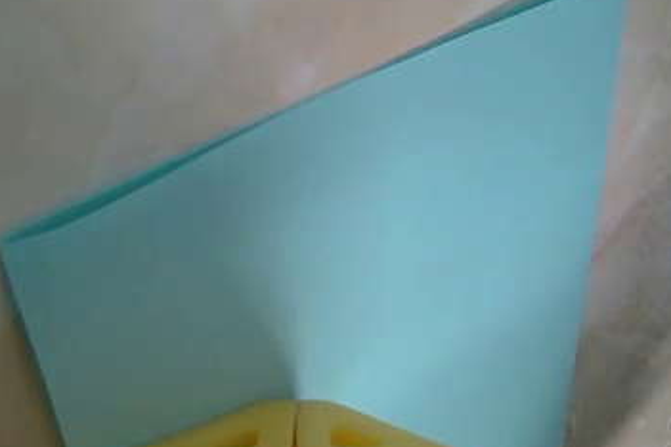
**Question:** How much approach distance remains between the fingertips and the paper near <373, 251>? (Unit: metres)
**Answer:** 0.010m

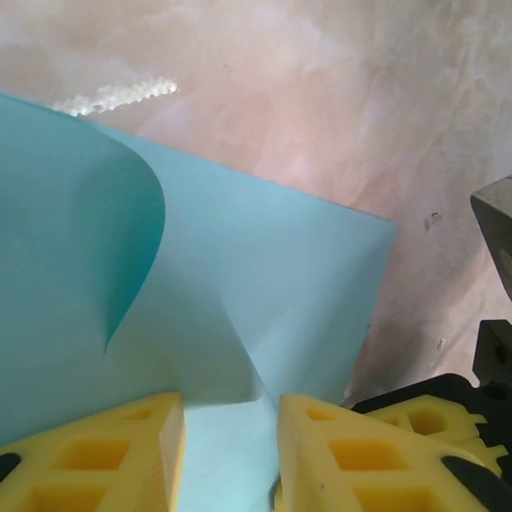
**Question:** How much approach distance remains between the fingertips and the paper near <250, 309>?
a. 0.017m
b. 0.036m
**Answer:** a

